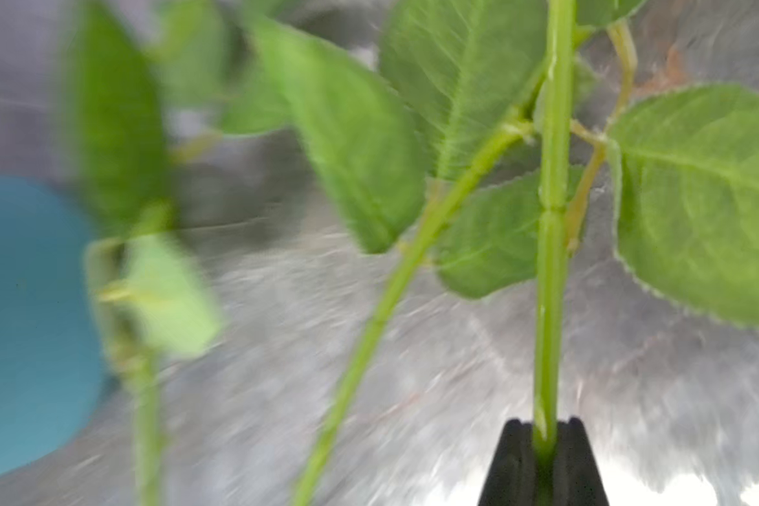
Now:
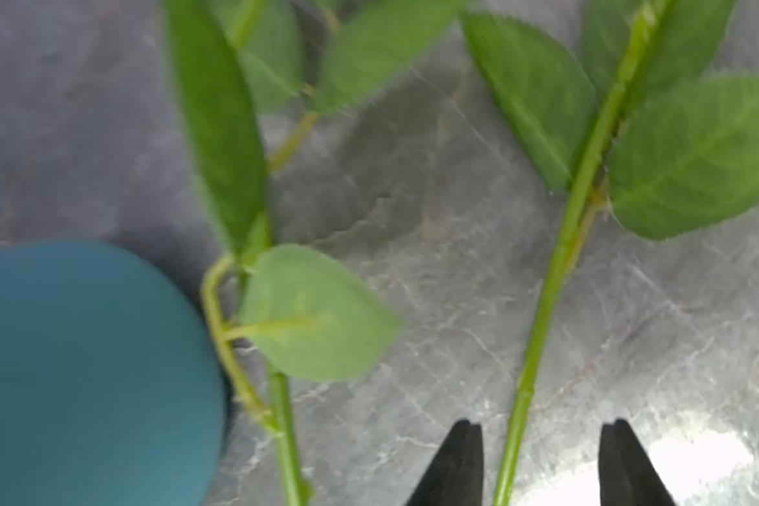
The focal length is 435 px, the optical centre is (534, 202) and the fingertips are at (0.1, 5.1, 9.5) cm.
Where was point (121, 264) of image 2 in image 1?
[50, 213]
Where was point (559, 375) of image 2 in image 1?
[391, 396]
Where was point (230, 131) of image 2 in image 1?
[130, 132]
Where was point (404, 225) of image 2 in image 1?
[289, 231]
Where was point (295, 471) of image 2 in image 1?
[151, 424]
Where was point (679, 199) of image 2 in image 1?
[500, 265]
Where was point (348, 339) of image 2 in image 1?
[190, 323]
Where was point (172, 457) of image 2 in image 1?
[57, 385]
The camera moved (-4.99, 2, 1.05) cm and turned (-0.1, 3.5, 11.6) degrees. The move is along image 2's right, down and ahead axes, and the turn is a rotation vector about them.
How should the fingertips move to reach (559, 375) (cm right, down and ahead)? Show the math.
In image 1: (391, 396)
Lens distortion: small
With the camera's turn undone = (391, 396) rotated by (0.1, -3.5, -11.6) degrees = (404, 427)
Parallax in x = 404 - 559 = -155 px
Pixels from centre = 404 - 534 = -130 px
Depth = (focal length * move right - pixels from centre * move ahead) / parallax = (435 * (-4.99) - (-130) * 1.05) / (-155) = (-2170.65 - (-136.5)) / (-155) = -2034.15 / (-155) = 13.1 cm
Right of the camera ≈ 0.8 cm
Down from the camera ≈ 4.9 cm
From the fingertips = (right, down, depth) - fingertips = (0.8, 4.9, 13.1) - (0.1, 5.1, 9.5) = (0.7, -0.2, 3.6) cm
Would the fingertips close on that exact spot? no
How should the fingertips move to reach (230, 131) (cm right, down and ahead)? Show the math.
In image 1: (130, 132)
Lens distortion: small
With the camera's turn undone = (130, 132) rotated by (0.1, -3.5, -11.6) degrees = (71, 217)
Parallax in x = 71 - 230 = -159 px
Pixels from centre = 71 - 534 = -463 px
Depth = (focal length * move right - pixels from centre * move ahead) / parallax = (435 * (-4.99) - (-463) * 1.05) / (-159) = (-2170.65 - (-486.15)) / (-159) = -1684.5 / (-159) = 10.6 cm
Right of the camera = (x - centre x) * depth / focal length = (230 - 534) * 10.6 / 435 = -7.4 cm
Down from the camera = (y - centre y) * depth / focal length = (131 - 202) * 10.6 / 435 = -1.7 cm
From the fingertips = (right, down, depth) - fingertips = (-7.4, -1.7, 10.6) - (0.1, 5.1, 9.5) = (-7.5, -6.8, 1.1) cm
Would the fingertips close on that exact spot? no
